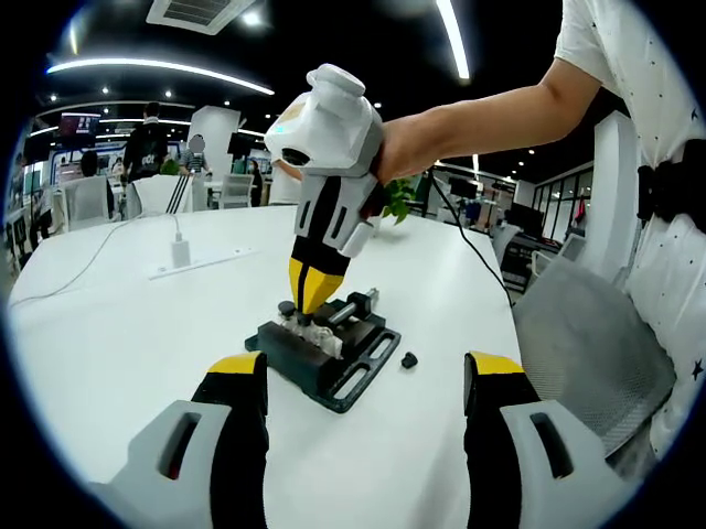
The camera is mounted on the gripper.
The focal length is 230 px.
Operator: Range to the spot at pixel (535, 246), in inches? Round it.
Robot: 92 inches
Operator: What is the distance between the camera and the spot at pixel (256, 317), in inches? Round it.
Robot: 11 inches
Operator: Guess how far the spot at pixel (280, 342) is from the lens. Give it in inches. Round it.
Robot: 8 inches
